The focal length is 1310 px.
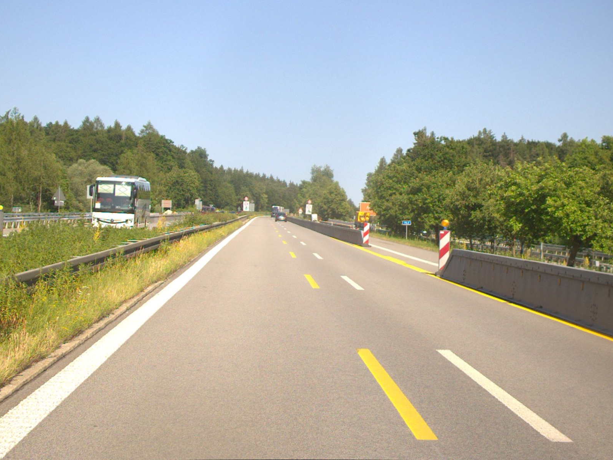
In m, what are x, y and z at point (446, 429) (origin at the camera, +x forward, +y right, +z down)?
(9.53, 1.02, 1.44)

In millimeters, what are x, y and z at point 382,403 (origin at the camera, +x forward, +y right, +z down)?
(10901, 626, 1432)

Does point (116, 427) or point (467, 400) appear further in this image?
point (467, 400)

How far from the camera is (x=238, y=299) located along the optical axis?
76.4ft

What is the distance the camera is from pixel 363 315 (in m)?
20.4

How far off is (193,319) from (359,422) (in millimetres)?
9197

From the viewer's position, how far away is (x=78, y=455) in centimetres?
833

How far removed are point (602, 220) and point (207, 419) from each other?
134 ft

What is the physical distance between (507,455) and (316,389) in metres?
3.36

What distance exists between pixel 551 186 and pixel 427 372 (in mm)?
37374

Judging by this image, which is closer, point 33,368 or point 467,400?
point 467,400

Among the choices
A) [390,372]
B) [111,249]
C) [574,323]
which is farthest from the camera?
[111,249]

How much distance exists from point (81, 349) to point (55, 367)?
1.45 metres

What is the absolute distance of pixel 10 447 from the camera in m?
8.50

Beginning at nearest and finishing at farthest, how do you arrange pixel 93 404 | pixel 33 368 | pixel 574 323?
pixel 93 404, pixel 33 368, pixel 574 323

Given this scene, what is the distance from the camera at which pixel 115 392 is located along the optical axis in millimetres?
11222

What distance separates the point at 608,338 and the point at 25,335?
311 inches

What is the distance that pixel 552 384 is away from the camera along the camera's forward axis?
12.2 meters

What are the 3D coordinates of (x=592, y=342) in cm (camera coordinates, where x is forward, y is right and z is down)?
(1631, 354, 138)

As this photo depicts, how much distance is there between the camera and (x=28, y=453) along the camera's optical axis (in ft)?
27.6

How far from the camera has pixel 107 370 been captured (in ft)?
41.6

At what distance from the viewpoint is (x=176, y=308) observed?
2062 centimetres

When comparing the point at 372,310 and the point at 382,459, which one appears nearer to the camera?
the point at 382,459
